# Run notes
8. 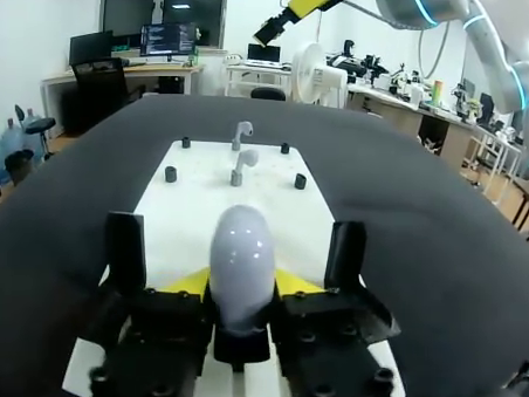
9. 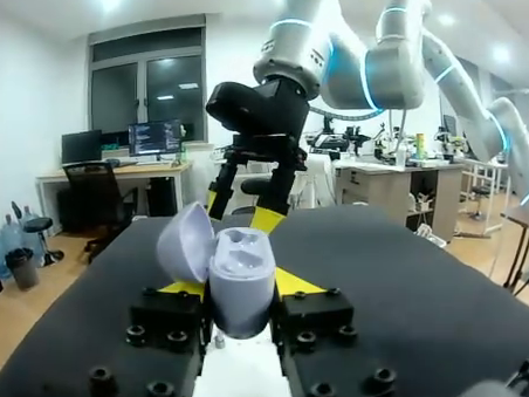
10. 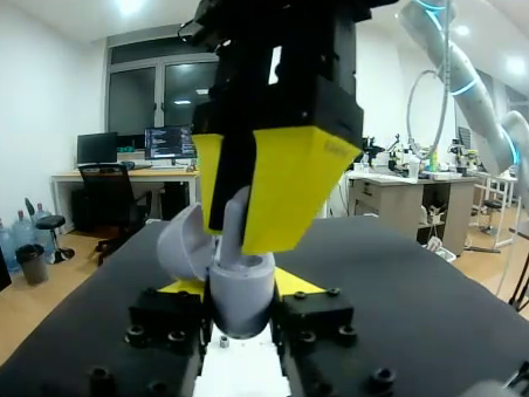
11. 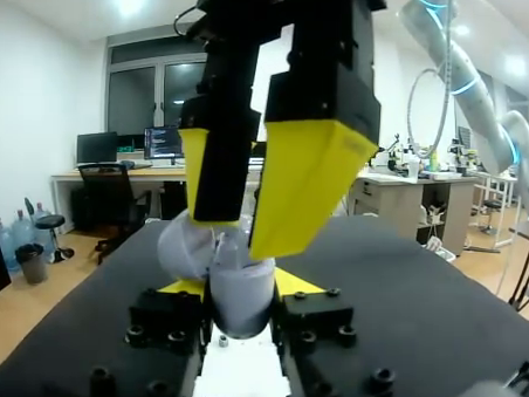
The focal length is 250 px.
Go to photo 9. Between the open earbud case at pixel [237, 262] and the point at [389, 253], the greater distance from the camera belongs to the point at [389, 253].
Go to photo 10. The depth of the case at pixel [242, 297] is 7.7 centimetres.
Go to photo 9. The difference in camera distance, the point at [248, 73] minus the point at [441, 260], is 220.2 centimetres.
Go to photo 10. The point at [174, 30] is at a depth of 241.1 centimetres.
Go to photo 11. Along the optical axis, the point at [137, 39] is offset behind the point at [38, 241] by 100.3 centimetres.
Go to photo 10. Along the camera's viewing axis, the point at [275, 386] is 18.1 centimetres out.
